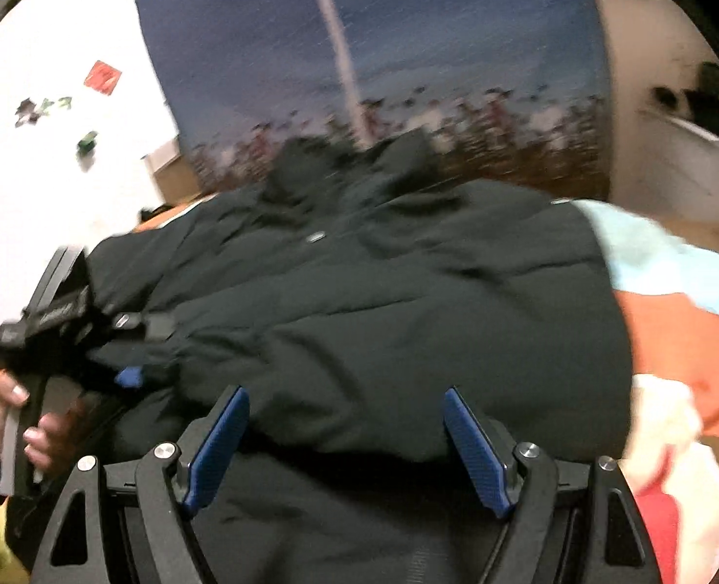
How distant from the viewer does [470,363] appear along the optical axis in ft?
0.421

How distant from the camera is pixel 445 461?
0.104 metres

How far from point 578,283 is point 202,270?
38.6 cm

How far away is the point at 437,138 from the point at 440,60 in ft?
0.786

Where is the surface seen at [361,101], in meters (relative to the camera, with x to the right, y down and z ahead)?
(0.012, -0.547, 0.737)

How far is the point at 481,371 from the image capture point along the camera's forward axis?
12.4 centimetres

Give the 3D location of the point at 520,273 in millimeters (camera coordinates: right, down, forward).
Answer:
(98, -12, 164)

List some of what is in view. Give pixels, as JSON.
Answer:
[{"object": "light-blue cloth", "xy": [655, 258]}, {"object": "orange cover", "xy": [669, 342]}, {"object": "jacket", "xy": [376, 312]}, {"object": "blue starry fabric", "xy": [449, 43]}]

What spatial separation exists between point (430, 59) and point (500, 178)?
0.408 meters

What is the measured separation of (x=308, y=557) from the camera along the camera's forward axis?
0.110 meters

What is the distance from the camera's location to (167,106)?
87.9 cm

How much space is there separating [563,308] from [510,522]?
12.6 centimetres

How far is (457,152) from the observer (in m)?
0.779

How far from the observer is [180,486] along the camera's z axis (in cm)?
5.3

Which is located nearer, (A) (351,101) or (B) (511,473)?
(B) (511,473)

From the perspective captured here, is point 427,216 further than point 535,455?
Yes

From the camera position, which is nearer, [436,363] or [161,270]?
[436,363]

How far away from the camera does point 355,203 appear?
364mm
